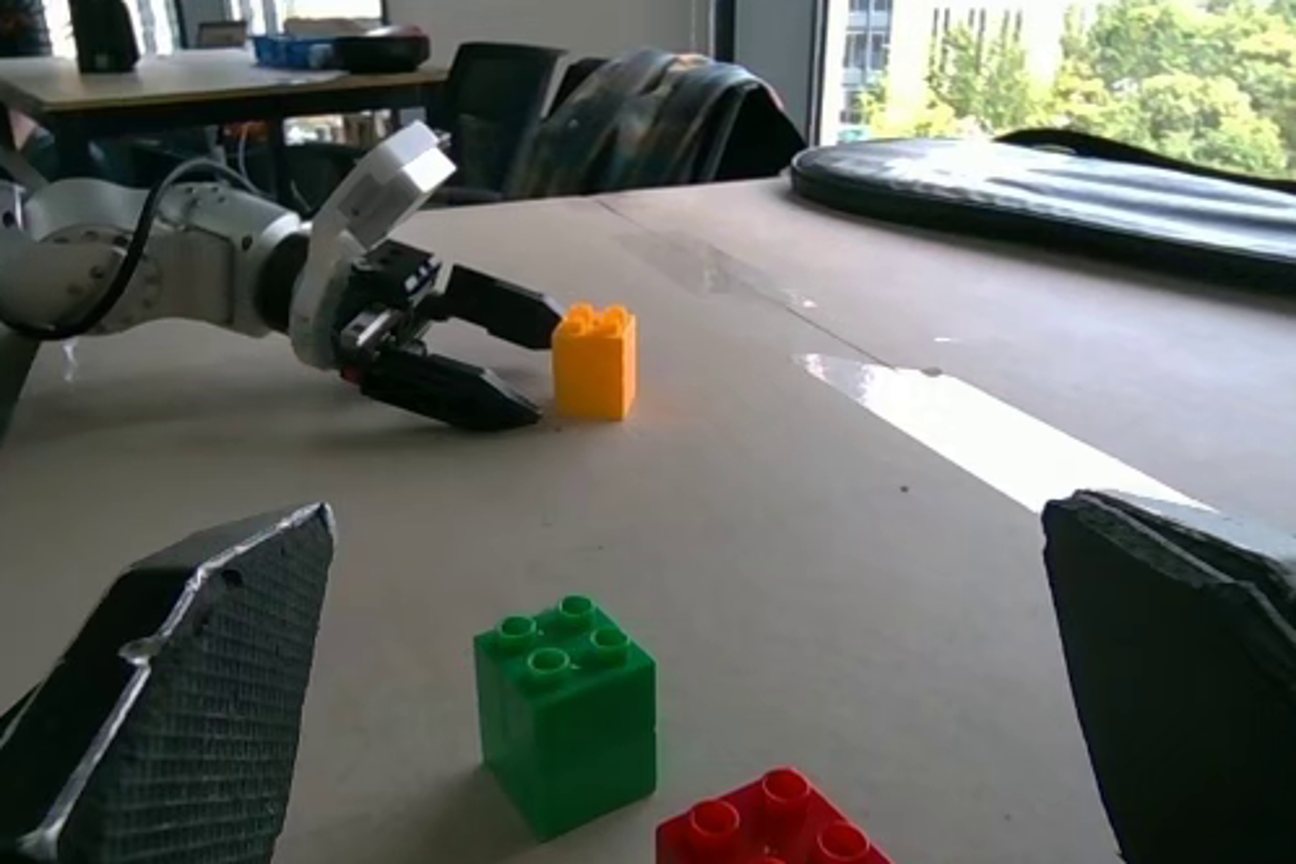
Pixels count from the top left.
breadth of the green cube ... 0.041 metres
